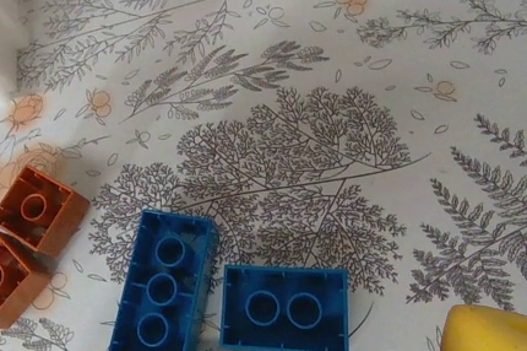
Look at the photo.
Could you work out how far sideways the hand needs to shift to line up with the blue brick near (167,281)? My estimate is 1.4 cm left.
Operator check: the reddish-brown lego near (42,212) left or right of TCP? Going by the photo, left.
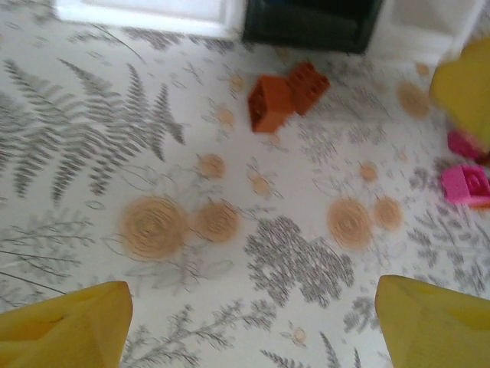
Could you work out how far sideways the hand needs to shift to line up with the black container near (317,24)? My estimate is 5.4 cm right.
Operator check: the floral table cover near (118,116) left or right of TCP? Going by the photo, left.
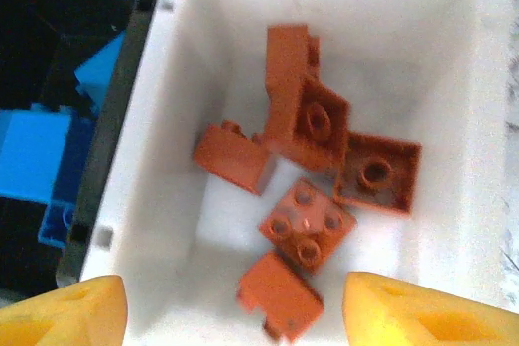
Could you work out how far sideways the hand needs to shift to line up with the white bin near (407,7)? My estimate is 6.9 cm right.
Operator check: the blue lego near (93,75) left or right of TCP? Going by the photo, left.
